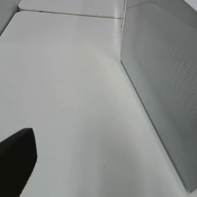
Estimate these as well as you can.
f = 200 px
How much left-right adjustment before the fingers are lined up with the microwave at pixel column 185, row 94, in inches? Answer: 3.9 in to the right, more or less.
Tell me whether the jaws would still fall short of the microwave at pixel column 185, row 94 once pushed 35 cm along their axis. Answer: no
